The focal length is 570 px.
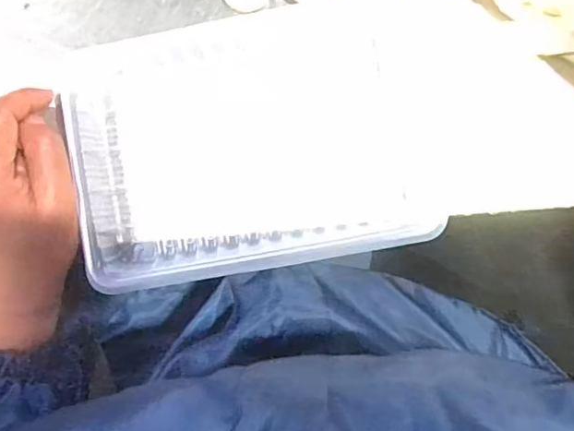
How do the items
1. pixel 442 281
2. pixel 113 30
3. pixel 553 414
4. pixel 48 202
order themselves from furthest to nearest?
pixel 442 281, pixel 113 30, pixel 48 202, pixel 553 414

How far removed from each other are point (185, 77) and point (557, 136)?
22.7 centimetres

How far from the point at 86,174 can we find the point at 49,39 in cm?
10.2

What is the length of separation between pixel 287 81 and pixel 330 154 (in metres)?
0.053

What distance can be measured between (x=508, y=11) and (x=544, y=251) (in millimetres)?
165

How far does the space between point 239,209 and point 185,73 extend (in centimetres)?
9.2

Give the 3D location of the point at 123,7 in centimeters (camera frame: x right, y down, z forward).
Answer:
(-10.8, -13.7, 35.7)

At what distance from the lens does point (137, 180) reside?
360 mm

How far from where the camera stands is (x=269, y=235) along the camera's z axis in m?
0.351

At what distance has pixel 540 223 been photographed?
1.312ft

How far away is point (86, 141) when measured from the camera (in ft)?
1.116

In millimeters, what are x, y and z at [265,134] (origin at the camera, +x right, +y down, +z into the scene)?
(-14, -53, 353)

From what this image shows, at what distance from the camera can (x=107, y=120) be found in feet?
1.160

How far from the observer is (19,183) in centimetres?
31.3

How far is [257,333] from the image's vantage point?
0.320 meters

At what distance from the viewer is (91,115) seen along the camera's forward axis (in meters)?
0.343

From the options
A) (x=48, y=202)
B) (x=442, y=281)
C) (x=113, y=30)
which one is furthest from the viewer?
(x=442, y=281)

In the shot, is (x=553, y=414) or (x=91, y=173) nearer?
(x=553, y=414)

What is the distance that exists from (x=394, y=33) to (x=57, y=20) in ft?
0.719

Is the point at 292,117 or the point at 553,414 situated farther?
the point at 292,117

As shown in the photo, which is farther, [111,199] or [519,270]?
[519,270]

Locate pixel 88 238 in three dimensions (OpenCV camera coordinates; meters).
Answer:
(-0.119, 0.012, 0.339)

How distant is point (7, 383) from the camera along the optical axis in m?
0.329
